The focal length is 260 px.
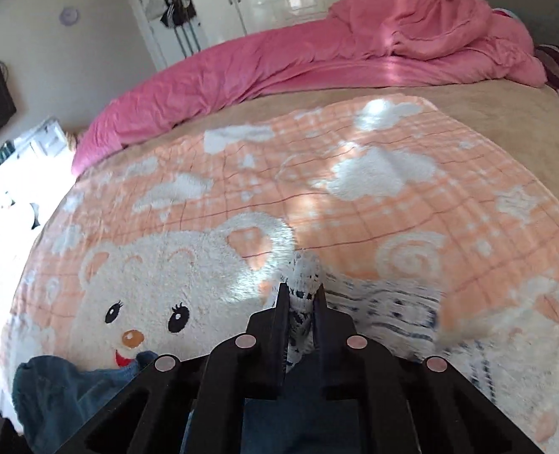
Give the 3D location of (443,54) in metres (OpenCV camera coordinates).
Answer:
(0.392, -0.433, 0.436)

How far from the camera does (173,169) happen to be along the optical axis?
477mm

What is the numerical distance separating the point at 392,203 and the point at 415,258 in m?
0.07

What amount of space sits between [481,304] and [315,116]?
1.296ft

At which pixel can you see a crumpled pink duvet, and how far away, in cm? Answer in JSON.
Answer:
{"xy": [341, 46], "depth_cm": 55.2}

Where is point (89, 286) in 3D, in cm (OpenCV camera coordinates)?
(-29.5, 9.0, 31.4)

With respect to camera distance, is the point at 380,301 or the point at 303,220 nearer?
the point at 380,301

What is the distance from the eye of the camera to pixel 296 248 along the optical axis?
25.6 cm

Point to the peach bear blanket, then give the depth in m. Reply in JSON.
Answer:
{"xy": [341, 214], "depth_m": 0.272}

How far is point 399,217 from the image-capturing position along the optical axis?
245mm

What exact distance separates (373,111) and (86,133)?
43.36 inches

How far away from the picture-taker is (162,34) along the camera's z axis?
7.686ft

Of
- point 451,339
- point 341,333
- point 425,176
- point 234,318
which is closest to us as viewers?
point 341,333

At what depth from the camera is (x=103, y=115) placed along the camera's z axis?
752 millimetres

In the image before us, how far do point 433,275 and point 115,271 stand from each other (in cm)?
39.4

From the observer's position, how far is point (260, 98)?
658 millimetres

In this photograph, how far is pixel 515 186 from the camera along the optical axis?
213 mm

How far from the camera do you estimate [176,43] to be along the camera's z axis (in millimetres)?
2470

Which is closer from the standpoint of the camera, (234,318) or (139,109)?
(234,318)

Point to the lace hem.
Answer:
(305, 273)
